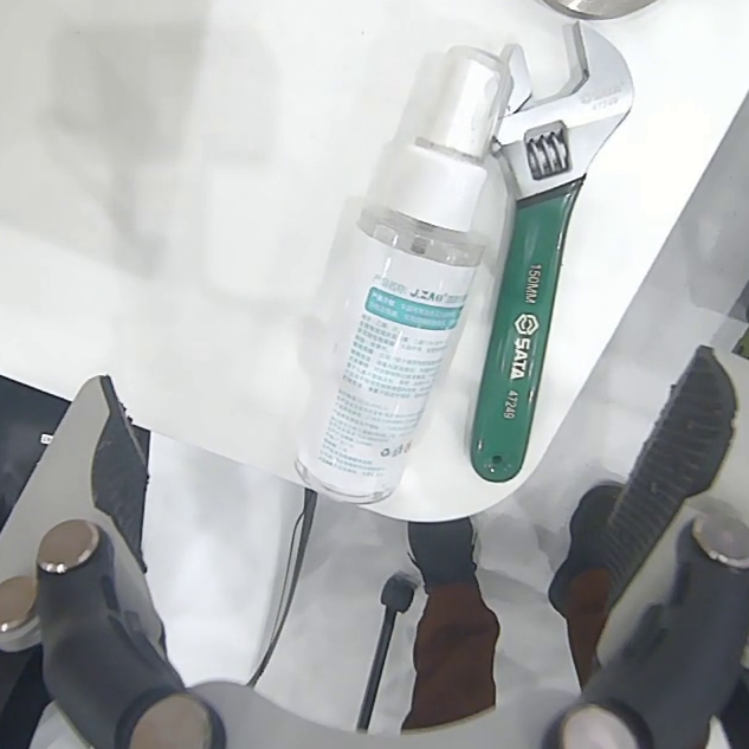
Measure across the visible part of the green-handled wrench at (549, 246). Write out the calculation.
Physical size ≈ 14.2 cm
Edge pixels: (526, 452), (574, 25)
Size in the image = √((574 - 526)² + (452 - 25)²) = 430 px
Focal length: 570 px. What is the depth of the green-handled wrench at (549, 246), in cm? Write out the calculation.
Depth = focal length × physical size / size in the image = 570 × 14.2 / 430 = 18.8 cm
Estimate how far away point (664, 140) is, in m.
0.172
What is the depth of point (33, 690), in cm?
7.9
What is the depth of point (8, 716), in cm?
7.4
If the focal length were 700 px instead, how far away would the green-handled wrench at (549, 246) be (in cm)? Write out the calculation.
Depth = focal length × physical size / size in the image = 700 × 14.2 / 430 = 23.1 cm
